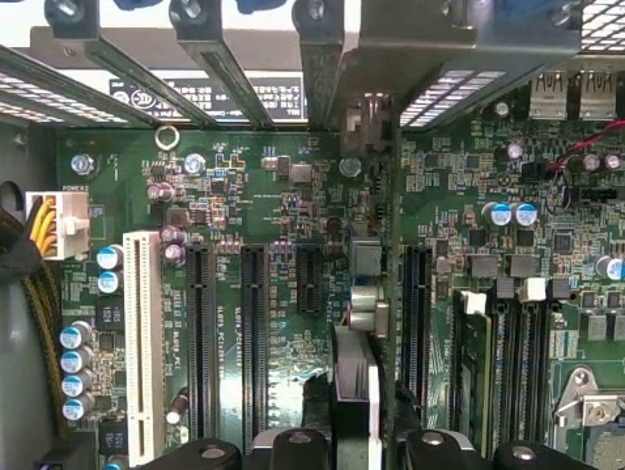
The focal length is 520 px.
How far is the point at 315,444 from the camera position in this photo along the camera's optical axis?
0.346 ft

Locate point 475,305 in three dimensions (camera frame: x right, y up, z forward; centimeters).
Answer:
(5.8, -2.5, 18.0)

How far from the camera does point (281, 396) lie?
0.201 m

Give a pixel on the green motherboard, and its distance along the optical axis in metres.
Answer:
[283, 181], 0.196 metres

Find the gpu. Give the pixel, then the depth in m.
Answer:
[358,371], 0.133 m

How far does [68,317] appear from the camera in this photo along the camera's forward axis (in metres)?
0.199

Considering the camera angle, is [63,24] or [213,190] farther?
[213,190]

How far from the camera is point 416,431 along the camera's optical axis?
0.112 metres

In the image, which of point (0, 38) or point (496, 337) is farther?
point (496, 337)

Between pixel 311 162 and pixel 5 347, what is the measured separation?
0.125 m

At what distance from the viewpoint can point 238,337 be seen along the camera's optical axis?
0.200 meters

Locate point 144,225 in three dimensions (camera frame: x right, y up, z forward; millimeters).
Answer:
(-64, 3, 198)

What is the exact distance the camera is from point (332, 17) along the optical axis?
0.281 feet

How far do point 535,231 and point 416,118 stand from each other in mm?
71

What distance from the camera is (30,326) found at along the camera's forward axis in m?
0.193

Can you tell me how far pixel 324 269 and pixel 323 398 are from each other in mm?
69

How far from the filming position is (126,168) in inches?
7.73
